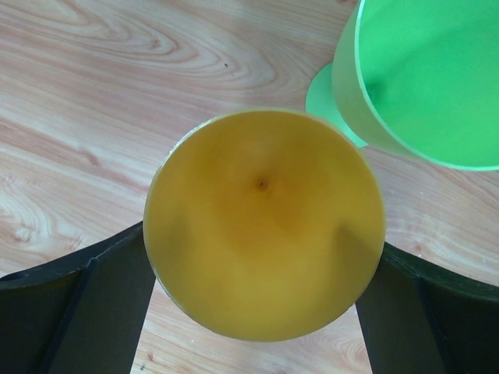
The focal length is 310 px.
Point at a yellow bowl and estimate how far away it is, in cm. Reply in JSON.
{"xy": [263, 214], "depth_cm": 16.0}
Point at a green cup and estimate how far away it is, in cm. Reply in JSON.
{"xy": [413, 93], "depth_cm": 17.8}
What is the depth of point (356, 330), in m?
0.285
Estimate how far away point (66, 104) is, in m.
0.265
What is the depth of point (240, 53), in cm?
25.2
